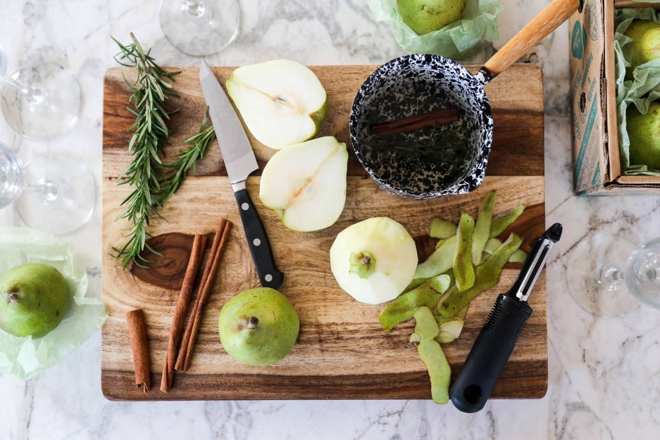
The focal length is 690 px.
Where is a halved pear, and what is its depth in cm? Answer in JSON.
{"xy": [278, 101], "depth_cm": 59.5}
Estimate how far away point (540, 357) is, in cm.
62.1
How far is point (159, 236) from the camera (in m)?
0.634
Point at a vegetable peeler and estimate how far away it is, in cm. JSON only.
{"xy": [501, 331], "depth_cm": 59.6}
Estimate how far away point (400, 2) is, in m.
0.638
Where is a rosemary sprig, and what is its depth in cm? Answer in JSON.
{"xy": [142, 148], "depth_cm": 61.7}
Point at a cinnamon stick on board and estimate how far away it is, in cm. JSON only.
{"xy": [181, 310], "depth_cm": 62.3}
